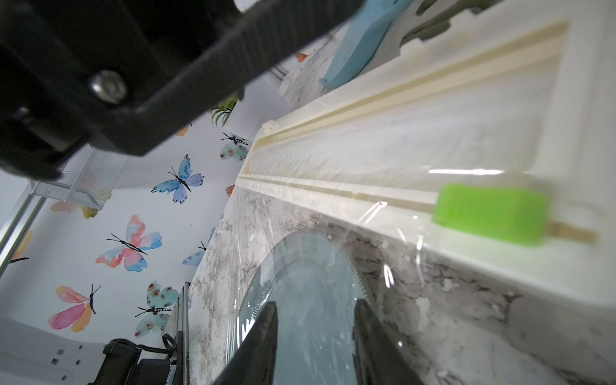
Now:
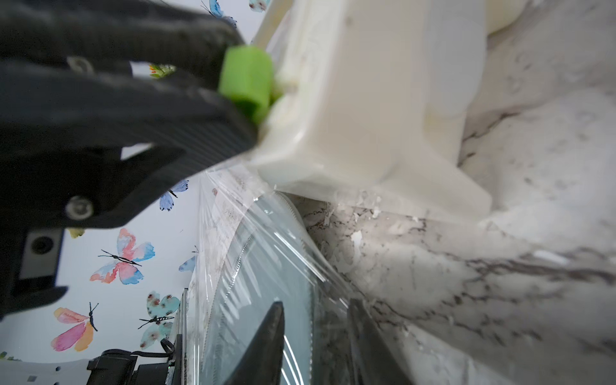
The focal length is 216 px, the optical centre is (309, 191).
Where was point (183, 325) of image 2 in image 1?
[184, 322]
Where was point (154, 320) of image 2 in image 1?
[152, 310]
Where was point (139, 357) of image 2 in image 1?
[142, 350]
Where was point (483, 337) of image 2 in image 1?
out of view
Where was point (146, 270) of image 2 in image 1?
[150, 259]
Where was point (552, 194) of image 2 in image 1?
out of view
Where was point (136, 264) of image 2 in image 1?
[142, 252]
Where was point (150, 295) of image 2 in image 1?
[151, 285]
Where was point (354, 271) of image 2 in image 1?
[419, 336]
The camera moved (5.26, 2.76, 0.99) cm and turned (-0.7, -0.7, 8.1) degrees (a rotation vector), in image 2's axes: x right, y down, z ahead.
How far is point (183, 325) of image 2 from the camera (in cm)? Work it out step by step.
Match in image 1: (184, 322)
Lens distortion: small, but non-square pixels can throw off triangulation
Estimated depth ≈ 52.2 cm
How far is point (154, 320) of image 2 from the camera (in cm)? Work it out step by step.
Match in image 1: (152, 310)
Lens distortion: small, but non-square pixels can throw off triangulation
Estimated depth ≈ 65.0 cm
